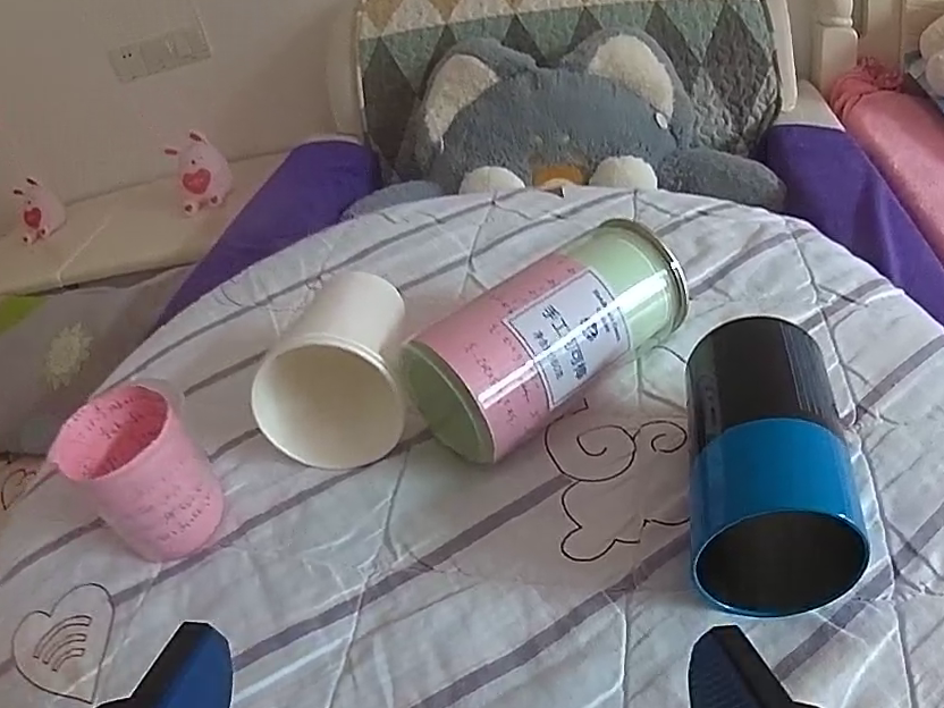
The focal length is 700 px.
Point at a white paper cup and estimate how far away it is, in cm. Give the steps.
Location: (334, 389)
Endpoints: (256, 371), (396, 371)
Size in pixels = 396 - 256 = 140 px
Physical size: about 6.5 cm
Distance = focal length * physical size / size in pixels = 700 * 6.5 / 140 = 32.5 cm
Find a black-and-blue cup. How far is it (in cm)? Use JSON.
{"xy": [770, 470], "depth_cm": 21.7}
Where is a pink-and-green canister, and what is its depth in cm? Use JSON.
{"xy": [549, 355], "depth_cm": 29.5}
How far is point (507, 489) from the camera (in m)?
0.312
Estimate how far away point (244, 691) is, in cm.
26.1
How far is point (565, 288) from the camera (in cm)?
30.4
